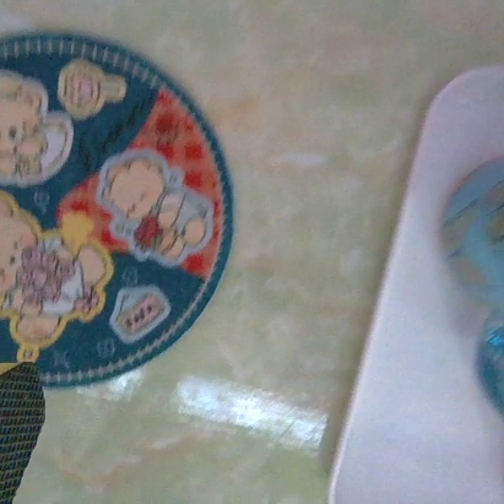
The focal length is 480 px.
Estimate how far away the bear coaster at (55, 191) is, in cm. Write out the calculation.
Actual size ~ 18.2 cm
Edge pixels: (53, 34), (53, 385)
Size in pixels = 385 - 34 = 351 px
Distance = focal length * actual size / size in pixels = 480 * 18.2 / 351 = 24.9 cm
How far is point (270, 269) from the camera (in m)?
0.260
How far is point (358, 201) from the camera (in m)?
0.261
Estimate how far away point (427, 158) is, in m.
0.259
